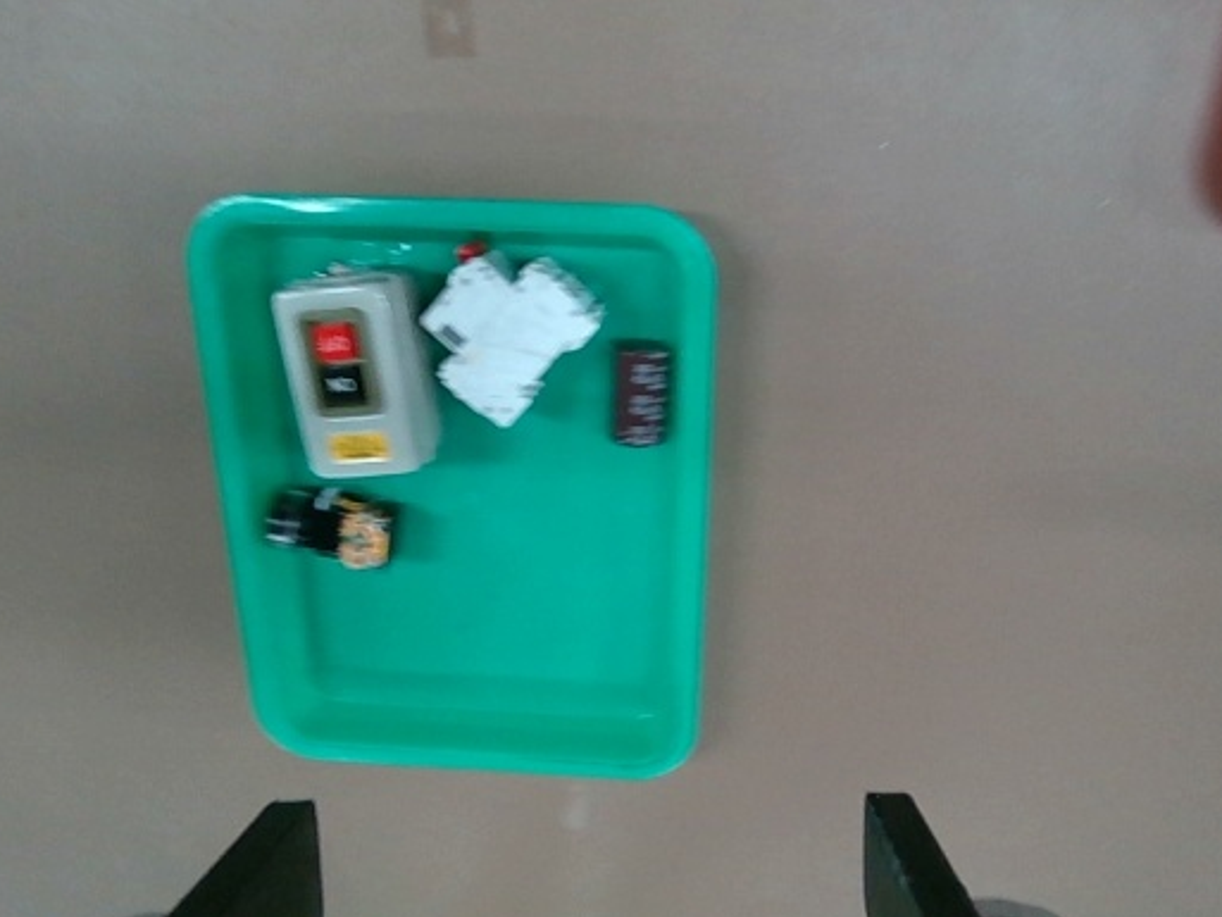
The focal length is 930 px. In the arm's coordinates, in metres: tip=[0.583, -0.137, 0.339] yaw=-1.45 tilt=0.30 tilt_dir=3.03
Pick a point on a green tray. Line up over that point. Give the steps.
Green tray: pixel (522, 639)
Spot straight below the gripper: (678, 354)
Gap right in the picture ~ -0.096 m
Gap up in the picture ~ -0.183 m
Picture right, in the arm's axes = (cos(yaw), sin(yaw)) = (cos(-1.45), sin(-1.45)) = (0.121, -0.993)
Picture up, in the arm's axes = (-sin(yaw), cos(yaw)) = (0.993, 0.121)
Move = gap right * picture right + gap up * picture up = -0.096 * (0.121, -0.993) + (-0.183) * (0.993, 0.121) = (-0.193, 0.073) m
Target = tip + move = (0.583, -0.137) + (-0.193, 0.073) = (0.390, -0.064) m
Length of the move = sqrt((-0.193)**2 + 0.073**2) = 0.206 m
Lined up to begin with (within 0.02 m)? 0.206 >= 0.02, so no
